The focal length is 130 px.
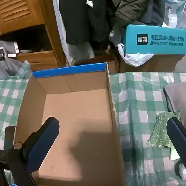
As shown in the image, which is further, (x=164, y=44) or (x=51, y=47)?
(x=51, y=47)

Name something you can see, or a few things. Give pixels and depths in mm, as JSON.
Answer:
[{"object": "green checked tablecloth", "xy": [134, 89], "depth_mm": 384}, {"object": "grey cloth", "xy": [185, 102], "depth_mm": 290}, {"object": "teal printed box", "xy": [157, 40], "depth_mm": 502}, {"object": "green sparkly cloth", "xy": [161, 130], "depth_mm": 295}]

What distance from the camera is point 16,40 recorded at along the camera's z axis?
885 mm

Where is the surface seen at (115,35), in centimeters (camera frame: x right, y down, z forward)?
(11.4, -30.4, 63.5)

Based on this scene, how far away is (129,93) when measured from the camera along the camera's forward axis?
1.234ft

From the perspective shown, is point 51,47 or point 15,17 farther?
point 51,47

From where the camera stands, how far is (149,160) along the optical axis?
271 millimetres

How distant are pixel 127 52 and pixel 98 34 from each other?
0.554 feet

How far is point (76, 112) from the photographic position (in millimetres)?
391

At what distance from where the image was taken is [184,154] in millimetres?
65

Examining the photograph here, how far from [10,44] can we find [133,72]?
93.4 cm

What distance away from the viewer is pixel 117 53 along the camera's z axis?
827 mm

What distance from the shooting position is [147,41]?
1.680 feet

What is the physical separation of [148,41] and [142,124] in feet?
1.271

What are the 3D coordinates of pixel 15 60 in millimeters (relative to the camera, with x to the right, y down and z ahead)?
(-611, -226, 858)

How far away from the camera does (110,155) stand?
0.306m

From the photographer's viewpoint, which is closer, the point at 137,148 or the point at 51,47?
the point at 137,148

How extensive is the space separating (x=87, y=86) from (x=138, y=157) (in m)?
0.254
